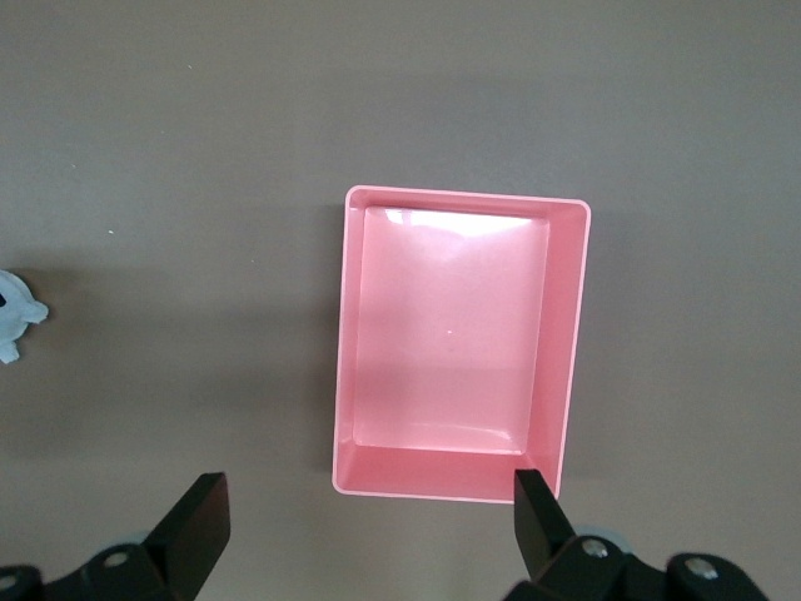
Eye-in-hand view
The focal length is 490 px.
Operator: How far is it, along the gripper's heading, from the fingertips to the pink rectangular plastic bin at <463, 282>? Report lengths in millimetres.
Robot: The axial distance from the jaws to the pink rectangular plastic bin at <463, 282> is 421 millimetres.
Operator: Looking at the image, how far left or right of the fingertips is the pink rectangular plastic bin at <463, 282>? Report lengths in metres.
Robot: The arm's lateral step to align the jaws with the pink rectangular plastic bin at <463, 282> is 0.086 metres to the right.
